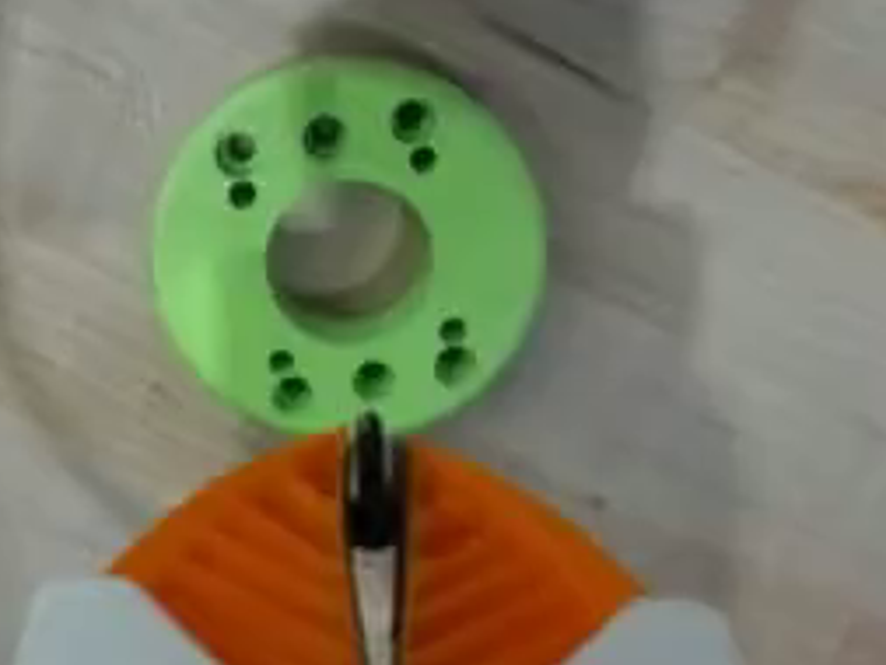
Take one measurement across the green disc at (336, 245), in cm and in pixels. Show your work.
Actual size ~ 8.6 cm
Endpoints: (155, 245), (544, 245)
Size in pixels = 544 - 155 = 389 px
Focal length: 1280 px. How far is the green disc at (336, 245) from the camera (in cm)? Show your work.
Depth = focal length * actual size / size in pixels = 1280 * 8.6 / 389 = 28.3 cm
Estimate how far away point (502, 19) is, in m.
0.28
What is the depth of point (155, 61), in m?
0.29
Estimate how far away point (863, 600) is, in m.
0.34
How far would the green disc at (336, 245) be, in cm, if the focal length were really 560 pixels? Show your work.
Depth = focal length * actual size / size in pixels = 560 * 8.6 / 389 = 12.4 cm
